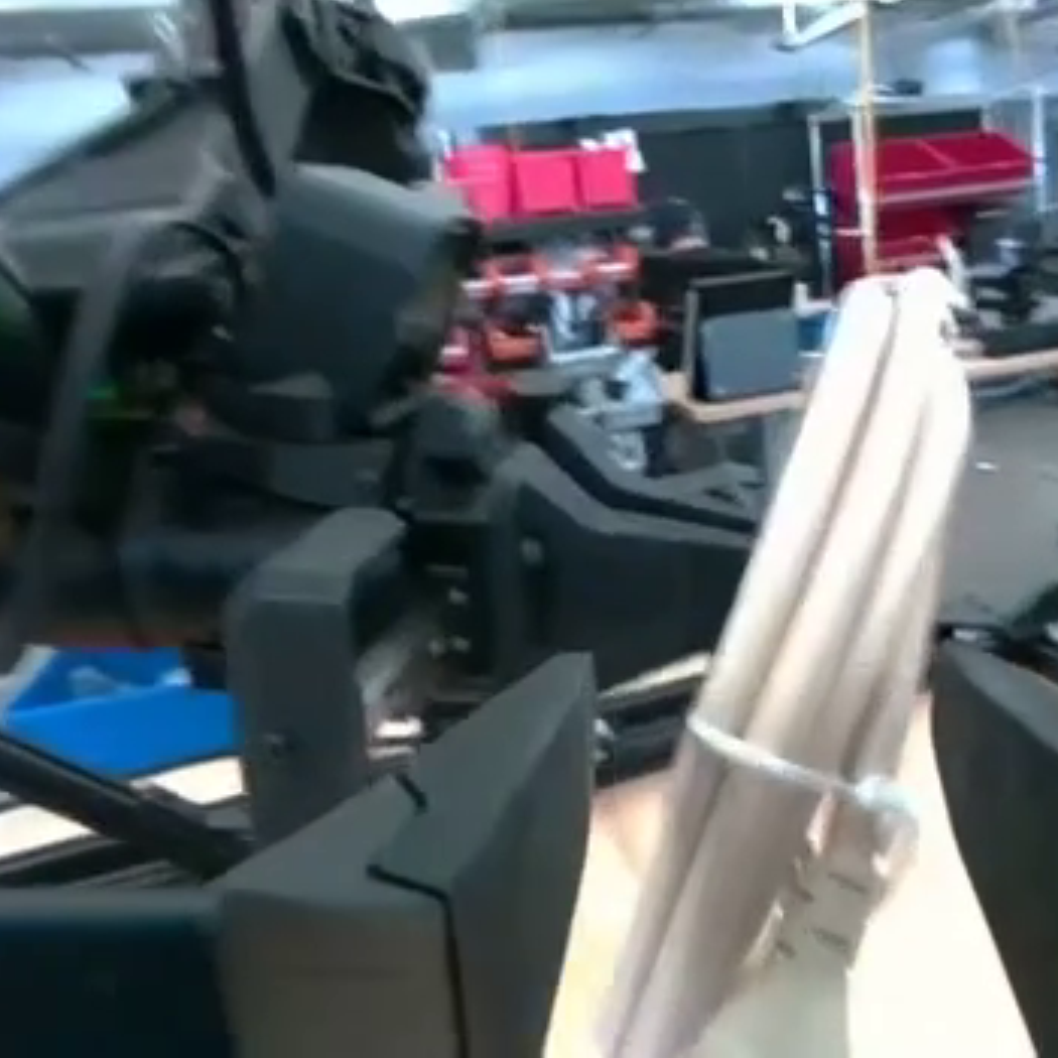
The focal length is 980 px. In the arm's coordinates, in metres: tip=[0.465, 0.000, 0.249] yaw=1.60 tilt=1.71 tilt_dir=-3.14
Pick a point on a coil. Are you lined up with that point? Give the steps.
Coil: pixel (838, 545)
Spot straight below the gripper: (763, 712)
Error right in the picture ~ 0.011 m
Error up in the picture ~ 0.006 m
Picture right, in the arm's axes = (cos(yaw), sin(yaw)) = (cos(1.60), sin(1.60)) = (-0.029, 1.000)
Picture up, in the arm's axes = (-sin(yaw), cos(yaw)) = (-1.000, -0.029)
Move = error right * picture right + error up * picture up = 0.011 * (-0.029, 1.000) + 0.006 * (-1.000, -0.029) = (-0.006, 0.011) m
Target = tip + move = (0.465, 0.000) + (-0.006, 0.011) = (0.459, 0.011) m
Distance to move = sqrt((-0.006)**2 + 0.011**2) = 0.013 m
Lined up (within 0.02 m)? 0.013 < 0.02, so yes
